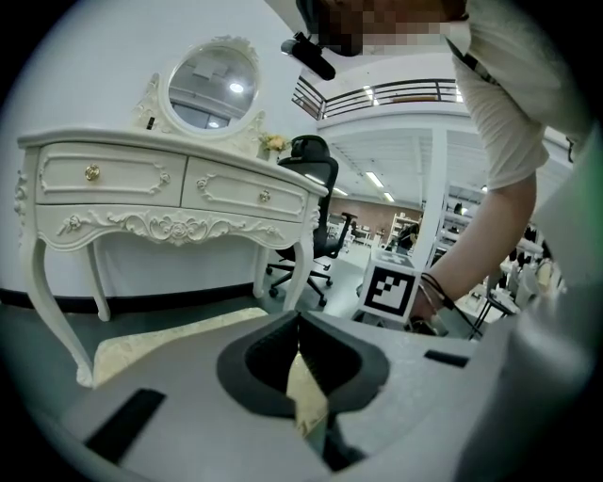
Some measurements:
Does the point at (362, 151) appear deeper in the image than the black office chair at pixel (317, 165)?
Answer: Yes
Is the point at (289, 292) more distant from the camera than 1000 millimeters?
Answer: No
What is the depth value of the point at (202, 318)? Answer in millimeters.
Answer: Approx. 625 millimeters
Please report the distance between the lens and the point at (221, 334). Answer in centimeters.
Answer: Approx. 6.5 centimeters
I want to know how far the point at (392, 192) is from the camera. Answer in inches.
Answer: Approx. 199.3 inches
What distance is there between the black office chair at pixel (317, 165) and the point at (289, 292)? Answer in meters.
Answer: Approx. 0.720 meters
